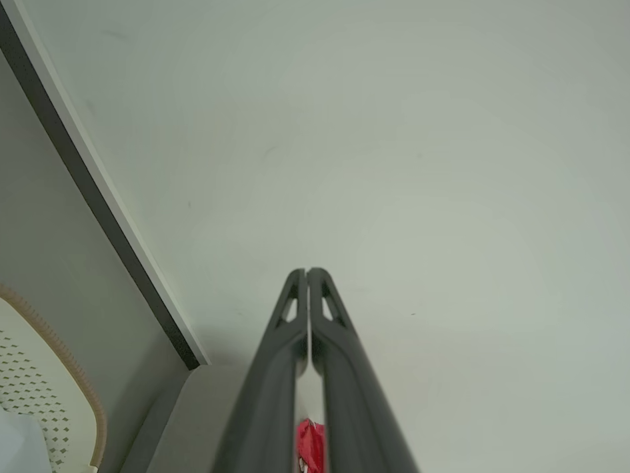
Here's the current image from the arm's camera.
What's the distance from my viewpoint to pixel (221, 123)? about 53.2 centimetres
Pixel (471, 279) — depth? about 66.8 centimetres
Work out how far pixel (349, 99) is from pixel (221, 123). about 20.6 centimetres
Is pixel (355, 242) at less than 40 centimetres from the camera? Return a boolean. false
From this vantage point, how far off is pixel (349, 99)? about 50.6 centimetres
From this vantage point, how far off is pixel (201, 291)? about 72.8 centimetres
